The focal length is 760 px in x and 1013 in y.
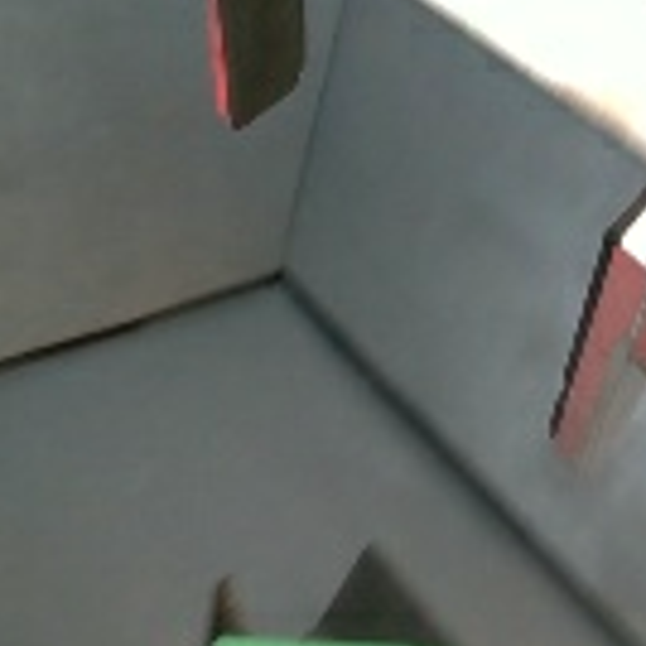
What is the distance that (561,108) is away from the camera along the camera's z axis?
1.752 feet

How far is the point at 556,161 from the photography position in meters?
0.520

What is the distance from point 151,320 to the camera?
50.6cm

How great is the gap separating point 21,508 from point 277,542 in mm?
130

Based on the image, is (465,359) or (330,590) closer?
(330,590)

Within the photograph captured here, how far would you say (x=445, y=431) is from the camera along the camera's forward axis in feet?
1.603

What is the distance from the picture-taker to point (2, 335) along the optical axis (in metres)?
0.436

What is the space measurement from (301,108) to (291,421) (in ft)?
0.687

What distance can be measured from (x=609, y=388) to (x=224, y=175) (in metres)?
0.454

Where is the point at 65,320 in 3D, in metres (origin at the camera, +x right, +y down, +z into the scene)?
(-0.154, -0.001, 0.460)

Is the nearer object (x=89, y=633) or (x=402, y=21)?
(x=89, y=633)

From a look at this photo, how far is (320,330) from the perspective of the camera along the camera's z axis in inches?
21.68

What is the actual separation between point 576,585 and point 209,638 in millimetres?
241

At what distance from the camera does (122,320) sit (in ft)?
1.590

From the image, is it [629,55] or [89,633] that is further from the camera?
[629,55]

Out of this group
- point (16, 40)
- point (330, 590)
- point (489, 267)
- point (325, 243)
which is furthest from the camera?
point (325, 243)

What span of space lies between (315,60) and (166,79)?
0.453ft

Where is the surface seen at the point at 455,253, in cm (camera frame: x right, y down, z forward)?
(9.2, -3.6, 52.6)

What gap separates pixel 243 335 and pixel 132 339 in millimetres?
75

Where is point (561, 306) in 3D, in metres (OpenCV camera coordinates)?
(0.155, -0.008, 0.487)

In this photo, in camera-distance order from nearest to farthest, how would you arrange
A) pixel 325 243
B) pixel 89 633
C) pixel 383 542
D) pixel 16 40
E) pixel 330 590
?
pixel 89 633, pixel 330 590, pixel 383 542, pixel 16 40, pixel 325 243

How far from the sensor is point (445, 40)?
58.1 centimetres

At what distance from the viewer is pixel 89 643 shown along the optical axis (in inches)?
13.31
